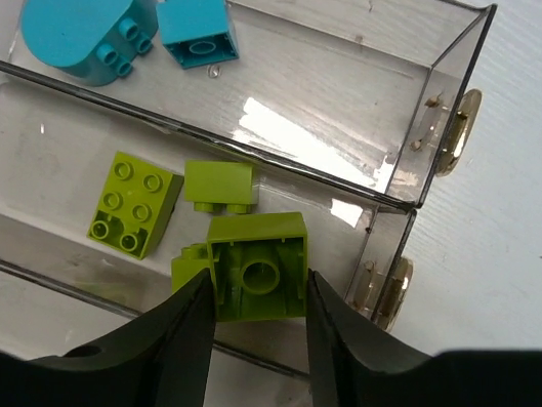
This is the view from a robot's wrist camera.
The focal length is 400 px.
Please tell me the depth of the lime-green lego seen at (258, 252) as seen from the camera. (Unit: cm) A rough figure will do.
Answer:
14
